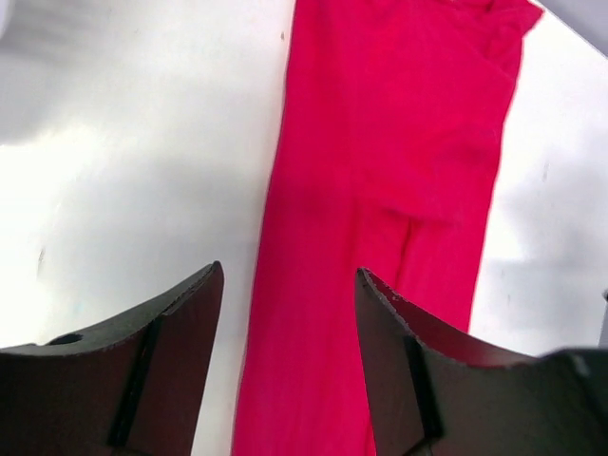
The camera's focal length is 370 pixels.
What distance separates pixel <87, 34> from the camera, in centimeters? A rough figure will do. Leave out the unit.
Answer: 20
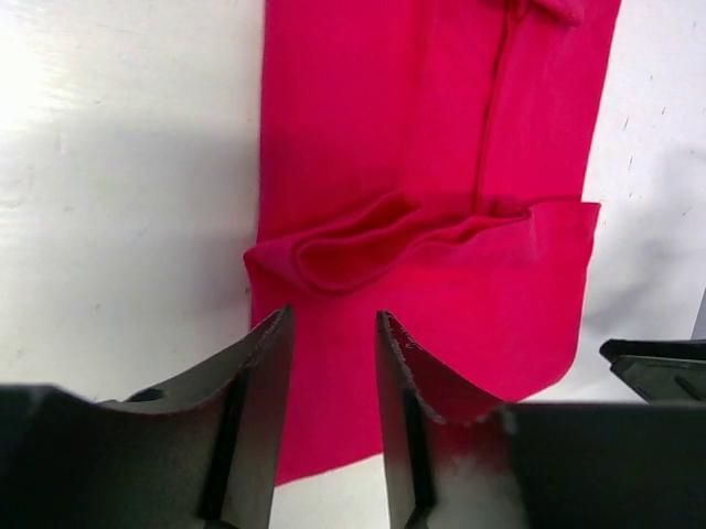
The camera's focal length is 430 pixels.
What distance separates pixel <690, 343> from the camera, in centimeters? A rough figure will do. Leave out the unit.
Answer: 31
